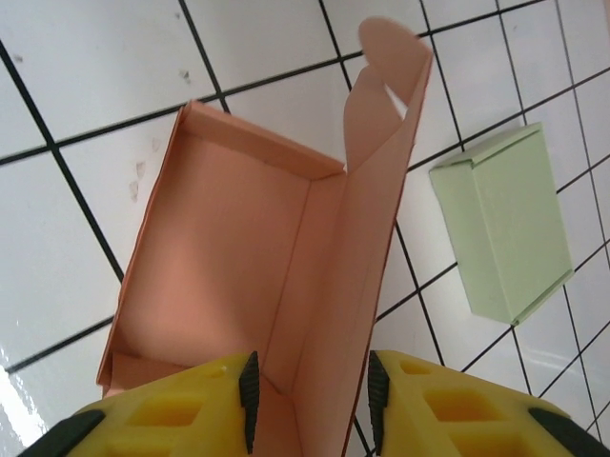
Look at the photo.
Camera distance of the tiles seen at 96,56?
A) 43.6 cm B) 20.8 cm C) 91.1 cm
Answer: B) 20.8 cm
Okay, the pink box seen at 229,277 versus the surface at 608,109: which one's closer to the camera?
A) the pink box seen at 229,277 B) the surface at 608,109
Answer: A) the pink box seen at 229,277
Is the camera closer to the surface at 245,440 than to the surface at 254,347?
A) No B) Yes
Answer: B) Yes
depth of the surface at 134,153
A) 48.1 cm B) 232.0 cm C) 21.9 cm D) 105.6 cm
Answer: C) 21.9 cm
Say how far the tiles seen at 96,56 is from the surface at 231,152.
A) 9.0 cm B) 16.9 cm
Answer: A) 9.0 cm
In this picture, how far from the camera is the surface at 231,152?
A) 15.8 cm B) 24.3 cm
Answer: B) 24.3 cm
